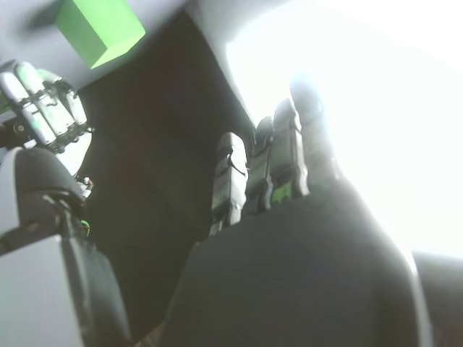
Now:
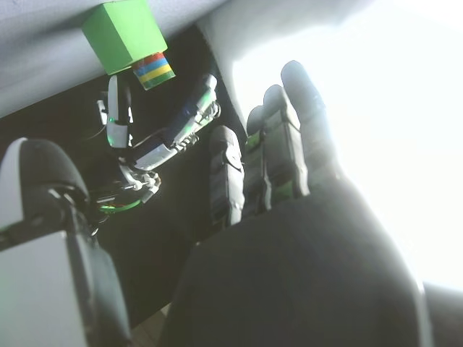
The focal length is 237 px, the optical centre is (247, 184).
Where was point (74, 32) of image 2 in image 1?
[50, 29]
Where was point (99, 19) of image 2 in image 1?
[69, 10]
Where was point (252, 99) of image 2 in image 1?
[250, 81]
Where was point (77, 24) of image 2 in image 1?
[51, 21]
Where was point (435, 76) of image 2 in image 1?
[446, 28]
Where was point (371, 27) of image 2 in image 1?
out of view
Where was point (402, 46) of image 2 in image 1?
out of view
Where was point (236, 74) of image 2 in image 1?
[231, 57]
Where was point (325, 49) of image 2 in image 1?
[320, 15]
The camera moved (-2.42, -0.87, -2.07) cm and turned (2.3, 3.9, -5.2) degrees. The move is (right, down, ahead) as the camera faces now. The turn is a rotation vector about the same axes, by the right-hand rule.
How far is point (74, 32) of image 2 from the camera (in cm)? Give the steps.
In image 1: (50, 29)
Lens distortion: too large to triangulate
Estimated depth ≈ 30.1 cm
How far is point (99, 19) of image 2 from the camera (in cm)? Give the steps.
In image 1: (69, 10)
Lens distortion: too large to triangulate
Estimated depth ≈ 26.7 cm
